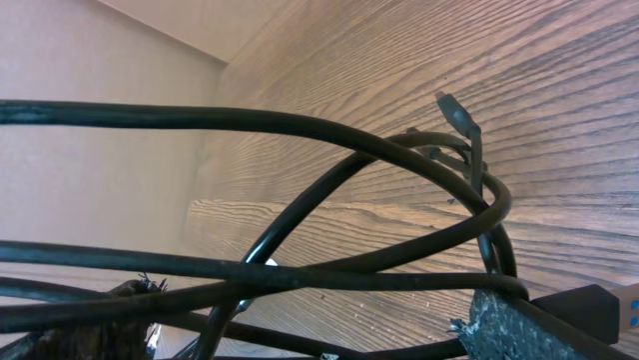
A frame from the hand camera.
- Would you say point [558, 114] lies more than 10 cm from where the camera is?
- yes
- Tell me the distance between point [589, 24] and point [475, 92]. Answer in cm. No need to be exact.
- 7 cm
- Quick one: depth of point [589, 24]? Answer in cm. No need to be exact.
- 17 cm
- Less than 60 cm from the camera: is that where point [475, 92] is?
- yes
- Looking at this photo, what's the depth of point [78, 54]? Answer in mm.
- 769 mm
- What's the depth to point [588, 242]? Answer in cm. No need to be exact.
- 15 cm
